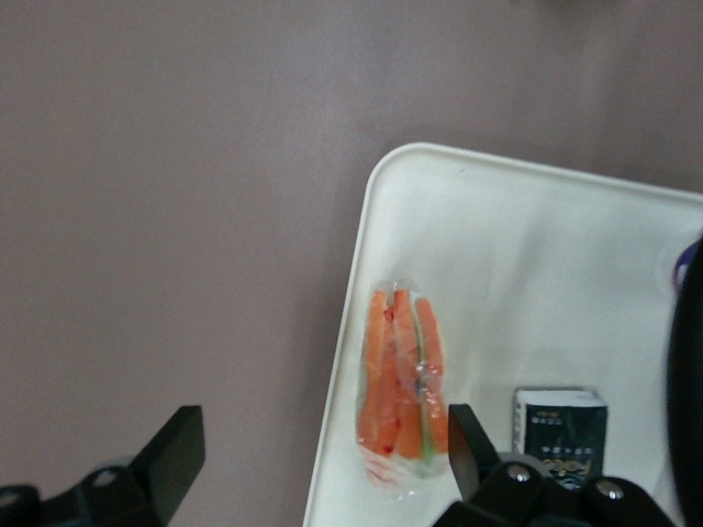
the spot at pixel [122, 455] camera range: 33.3 cm
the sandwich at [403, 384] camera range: 23.0 cm
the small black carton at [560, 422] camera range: 26.8 cm
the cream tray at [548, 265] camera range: 28.0 cm
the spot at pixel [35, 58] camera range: 28.0 cm
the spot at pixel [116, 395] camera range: 32.4 cm
